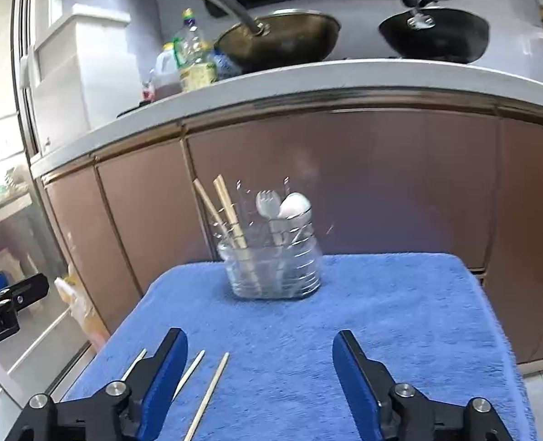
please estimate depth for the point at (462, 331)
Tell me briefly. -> Roughly 0.276 m from the viewpoint.
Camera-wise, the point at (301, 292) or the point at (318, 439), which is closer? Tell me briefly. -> Looks like the point at (318, 439).
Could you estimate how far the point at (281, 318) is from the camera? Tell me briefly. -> Close to 0.375 m.
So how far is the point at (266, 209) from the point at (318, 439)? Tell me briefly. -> Roughly 0.260 m in a straight line.
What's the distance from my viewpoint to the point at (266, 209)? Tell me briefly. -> Roughly 0.340 m from the viewpoint.
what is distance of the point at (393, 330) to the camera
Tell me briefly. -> Approximately 0.312 m.
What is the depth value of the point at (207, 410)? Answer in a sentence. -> I'd say 0.245 m.
